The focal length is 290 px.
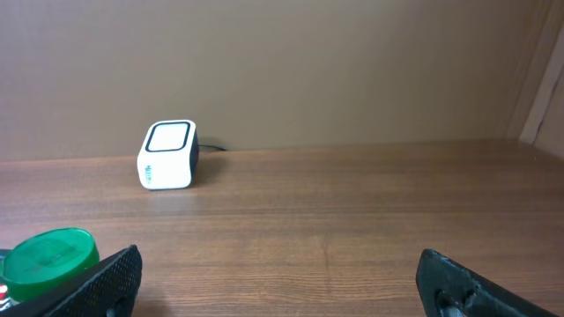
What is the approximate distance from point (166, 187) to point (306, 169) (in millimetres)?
255

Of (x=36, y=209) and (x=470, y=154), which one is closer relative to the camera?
(x=36, y=209)

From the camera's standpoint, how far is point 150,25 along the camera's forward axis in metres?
0.53

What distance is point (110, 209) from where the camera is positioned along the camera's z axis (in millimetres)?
455

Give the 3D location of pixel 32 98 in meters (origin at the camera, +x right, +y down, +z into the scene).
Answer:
(-0.506, -0.122, 0.580)

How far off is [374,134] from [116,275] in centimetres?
61.5

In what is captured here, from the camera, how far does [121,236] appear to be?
394 mm

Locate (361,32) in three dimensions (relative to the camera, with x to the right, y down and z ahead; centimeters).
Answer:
(15.6, -23.8, 54.0)

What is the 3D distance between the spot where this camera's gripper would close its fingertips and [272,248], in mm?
278

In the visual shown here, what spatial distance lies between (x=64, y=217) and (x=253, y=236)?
11.99 inches

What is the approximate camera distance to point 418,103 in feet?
1.98

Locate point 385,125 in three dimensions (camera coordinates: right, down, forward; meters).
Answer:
(0.232, -0.071, 0.623)

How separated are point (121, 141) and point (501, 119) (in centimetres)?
83.9

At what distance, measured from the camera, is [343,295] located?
11.67 inches

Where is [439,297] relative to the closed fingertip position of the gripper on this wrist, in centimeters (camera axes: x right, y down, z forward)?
(4.7, 0.6, -1.2)

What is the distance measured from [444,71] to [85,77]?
72.1 centimetres

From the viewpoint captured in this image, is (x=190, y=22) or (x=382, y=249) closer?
(x=382, y=249)

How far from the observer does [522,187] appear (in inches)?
18.30

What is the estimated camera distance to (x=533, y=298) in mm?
286

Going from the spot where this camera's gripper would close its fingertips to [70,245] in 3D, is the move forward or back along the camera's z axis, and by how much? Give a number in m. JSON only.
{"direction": "forward", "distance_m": 0.164}

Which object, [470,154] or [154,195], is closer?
[154,195]

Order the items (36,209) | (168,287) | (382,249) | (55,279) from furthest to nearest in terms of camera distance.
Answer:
(36,209) → (382,249) → (168,287) → (55,279)

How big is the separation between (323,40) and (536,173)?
1.483ft

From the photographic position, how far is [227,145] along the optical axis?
0.64 metres

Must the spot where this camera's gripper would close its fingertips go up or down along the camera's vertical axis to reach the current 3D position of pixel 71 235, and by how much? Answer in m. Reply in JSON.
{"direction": "down", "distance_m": 0.039}

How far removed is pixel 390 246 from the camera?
0.36 m

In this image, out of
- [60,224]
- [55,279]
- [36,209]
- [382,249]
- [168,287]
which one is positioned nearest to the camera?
[55,279]
